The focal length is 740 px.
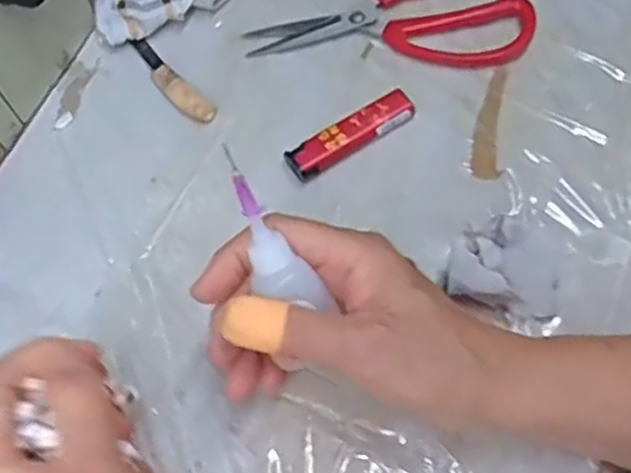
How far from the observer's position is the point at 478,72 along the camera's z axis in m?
0.428

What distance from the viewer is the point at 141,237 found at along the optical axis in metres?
0.402

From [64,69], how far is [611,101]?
321 mm

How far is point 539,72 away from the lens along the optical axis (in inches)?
16.88

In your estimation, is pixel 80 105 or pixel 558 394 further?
pixel 80 105

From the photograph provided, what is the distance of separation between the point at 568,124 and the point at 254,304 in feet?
0.732

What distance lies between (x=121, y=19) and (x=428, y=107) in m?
0.189

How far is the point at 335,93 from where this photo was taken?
429mm

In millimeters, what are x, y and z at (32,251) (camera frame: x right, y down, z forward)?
(-150, 9, 401)

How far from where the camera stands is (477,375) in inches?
11.17

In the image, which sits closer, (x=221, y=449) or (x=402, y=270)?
(x=402, y=270)

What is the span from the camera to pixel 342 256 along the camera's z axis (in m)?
0.298

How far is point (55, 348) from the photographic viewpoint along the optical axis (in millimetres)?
290

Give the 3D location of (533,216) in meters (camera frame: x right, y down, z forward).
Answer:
(0.115, -0.011, 0.386)

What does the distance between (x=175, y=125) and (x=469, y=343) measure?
22.6cm

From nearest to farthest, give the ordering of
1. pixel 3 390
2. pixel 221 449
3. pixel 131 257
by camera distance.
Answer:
pixel 3 390 → pixel 221 449 → pixel 131 257

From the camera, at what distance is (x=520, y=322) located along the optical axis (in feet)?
1.191

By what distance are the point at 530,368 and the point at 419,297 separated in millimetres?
53

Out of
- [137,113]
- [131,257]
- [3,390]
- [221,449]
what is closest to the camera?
[3,390]

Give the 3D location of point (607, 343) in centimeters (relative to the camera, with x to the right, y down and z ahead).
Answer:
(12.3, 4.5, 30.3)

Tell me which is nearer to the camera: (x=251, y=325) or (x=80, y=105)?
(x=251, y=325)

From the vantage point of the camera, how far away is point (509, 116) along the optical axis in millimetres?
417

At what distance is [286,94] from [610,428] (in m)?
0.252
